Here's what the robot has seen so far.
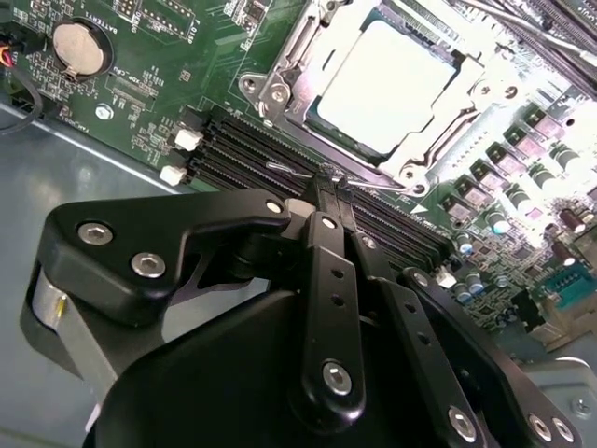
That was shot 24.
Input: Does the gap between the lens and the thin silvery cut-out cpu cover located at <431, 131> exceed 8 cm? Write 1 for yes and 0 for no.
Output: 1
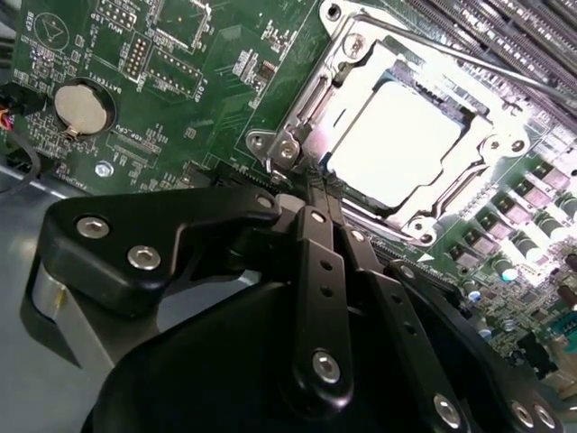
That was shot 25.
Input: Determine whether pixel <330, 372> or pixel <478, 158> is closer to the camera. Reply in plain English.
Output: Pixel <330, 372> is closer.
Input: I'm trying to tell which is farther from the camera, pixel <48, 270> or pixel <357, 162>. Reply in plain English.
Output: The farther one is pixel <357, 162>.
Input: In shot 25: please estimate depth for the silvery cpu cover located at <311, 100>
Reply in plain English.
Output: That's 13.4 cm.
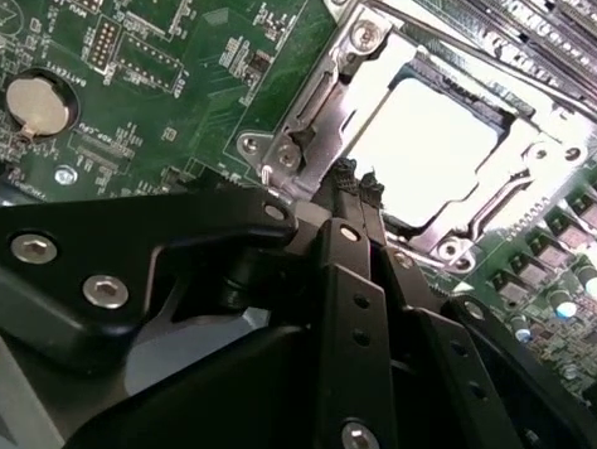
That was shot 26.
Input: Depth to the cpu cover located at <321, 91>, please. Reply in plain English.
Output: It's 15.5 cm away.
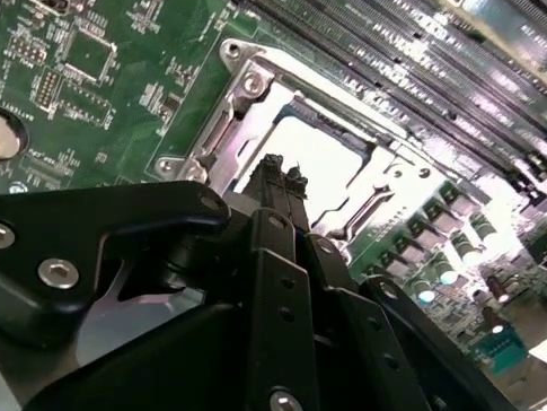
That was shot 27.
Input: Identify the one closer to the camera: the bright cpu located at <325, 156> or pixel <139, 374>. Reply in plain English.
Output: I'd say pixel <139, 374>.
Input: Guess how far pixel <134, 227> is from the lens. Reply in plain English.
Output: About 9.0 cm from the camera.
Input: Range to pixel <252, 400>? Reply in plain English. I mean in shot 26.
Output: That's 7.0 cm.
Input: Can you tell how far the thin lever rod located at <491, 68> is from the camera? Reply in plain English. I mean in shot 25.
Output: Looks like 13.1 cm.
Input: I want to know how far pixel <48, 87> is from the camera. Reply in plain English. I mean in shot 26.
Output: 15.9 cm, roughly.
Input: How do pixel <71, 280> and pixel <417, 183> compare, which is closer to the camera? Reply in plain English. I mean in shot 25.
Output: Pixel <71, 280> is closest.
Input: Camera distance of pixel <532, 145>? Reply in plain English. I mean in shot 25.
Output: The depth is 14.8 cm.
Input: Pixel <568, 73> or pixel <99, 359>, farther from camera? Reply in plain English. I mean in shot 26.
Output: Pixel <568, 73> is the farther one.
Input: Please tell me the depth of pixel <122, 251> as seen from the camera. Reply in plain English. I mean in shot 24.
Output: Maybe 7.2 cm.
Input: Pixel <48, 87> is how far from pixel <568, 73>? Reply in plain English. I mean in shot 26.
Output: Looks like 16.2 cm.
